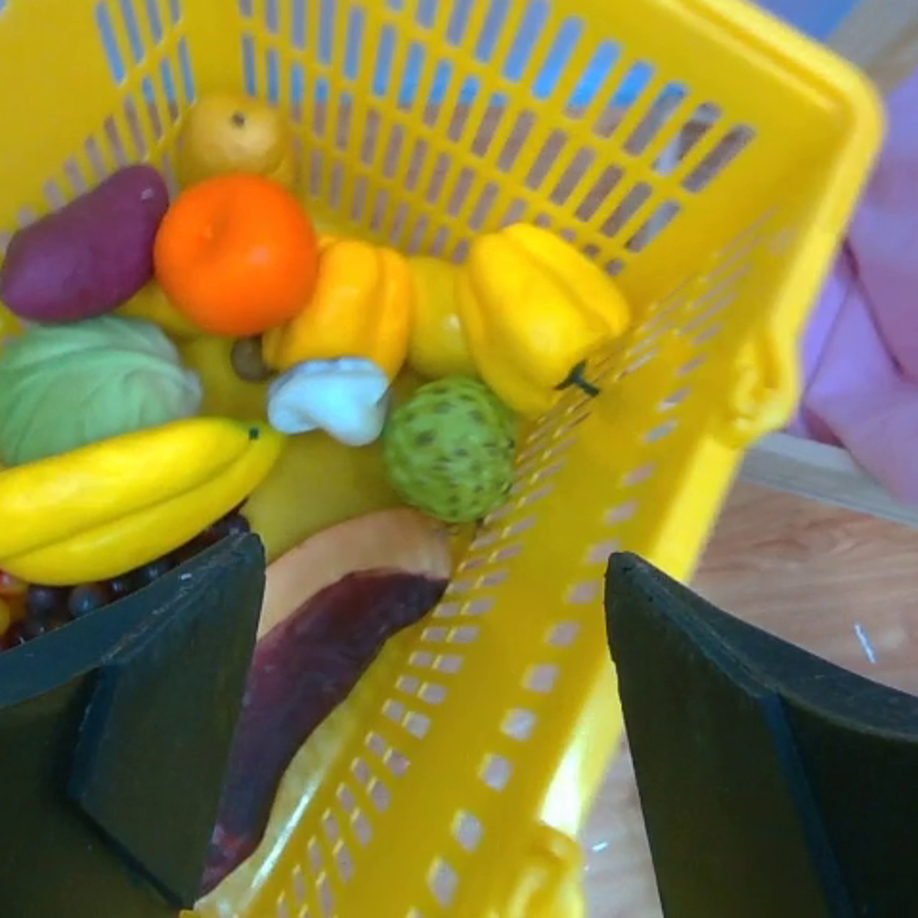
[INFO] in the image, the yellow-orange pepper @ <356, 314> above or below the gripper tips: above
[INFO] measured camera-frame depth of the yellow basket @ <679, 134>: 31.1 cm
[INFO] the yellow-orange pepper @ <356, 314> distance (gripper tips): 24.2 cm
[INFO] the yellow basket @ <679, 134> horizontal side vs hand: right
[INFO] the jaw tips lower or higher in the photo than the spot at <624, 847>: higher
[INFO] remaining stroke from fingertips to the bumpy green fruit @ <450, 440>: 16.9 cm
